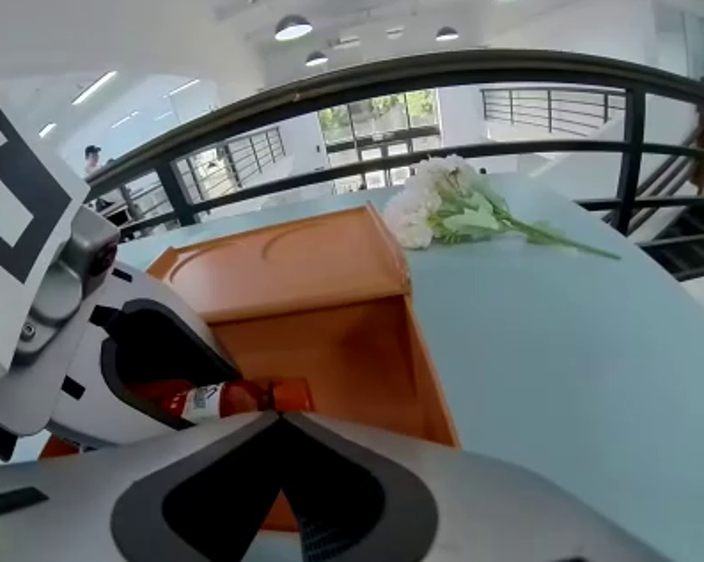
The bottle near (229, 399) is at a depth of 13.4 cm.
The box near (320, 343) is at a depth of 20.6 cm.
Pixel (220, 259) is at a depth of 24.1 cm.
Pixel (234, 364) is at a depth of 16.4 cm.
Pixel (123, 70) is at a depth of 191.5 cm.
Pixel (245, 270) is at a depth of 21.8 cm.
